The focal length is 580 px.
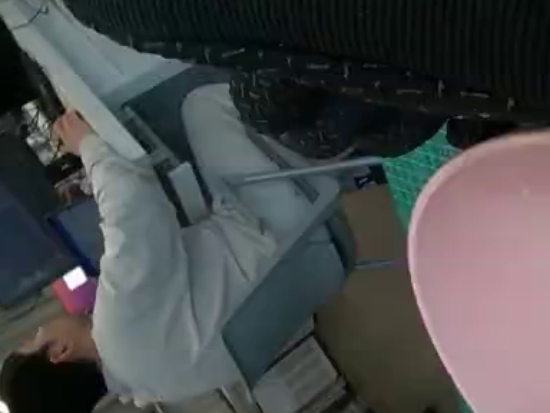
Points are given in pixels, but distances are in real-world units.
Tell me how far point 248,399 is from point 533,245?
12.882 feet

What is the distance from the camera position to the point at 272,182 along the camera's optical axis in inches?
53.18

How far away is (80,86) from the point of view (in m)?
1.40

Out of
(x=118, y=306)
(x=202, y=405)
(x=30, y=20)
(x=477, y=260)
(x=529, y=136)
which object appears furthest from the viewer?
(x=202, y=405)

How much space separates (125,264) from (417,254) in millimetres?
1031

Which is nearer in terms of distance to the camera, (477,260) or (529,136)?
(529,136)

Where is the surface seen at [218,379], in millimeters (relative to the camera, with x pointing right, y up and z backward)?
(-122, -378, -1271)

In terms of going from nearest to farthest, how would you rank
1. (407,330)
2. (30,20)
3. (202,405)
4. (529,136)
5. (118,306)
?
(529,136) → (118,306) → (30,20) → (407,330) → (202,405)

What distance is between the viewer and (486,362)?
0.24m

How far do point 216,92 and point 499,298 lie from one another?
4.399 feet

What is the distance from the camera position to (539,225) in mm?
215

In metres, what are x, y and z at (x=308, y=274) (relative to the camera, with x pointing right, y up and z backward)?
(0.081, -0.160, -1.356)

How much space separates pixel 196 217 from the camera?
4.854 feet

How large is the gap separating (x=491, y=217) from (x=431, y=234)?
0.02 meters

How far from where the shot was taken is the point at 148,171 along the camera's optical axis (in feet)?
4.14

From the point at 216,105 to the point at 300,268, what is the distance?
0.48m

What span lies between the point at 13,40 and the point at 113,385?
40.63 inches

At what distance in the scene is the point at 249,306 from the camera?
123.6cm

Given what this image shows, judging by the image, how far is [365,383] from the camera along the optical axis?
3.62 m

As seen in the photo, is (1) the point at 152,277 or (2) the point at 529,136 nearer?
(2) the point at 529,136

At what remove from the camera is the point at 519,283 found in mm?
234

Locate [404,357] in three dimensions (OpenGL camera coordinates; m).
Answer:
(0.650, -0.757, -2.833)
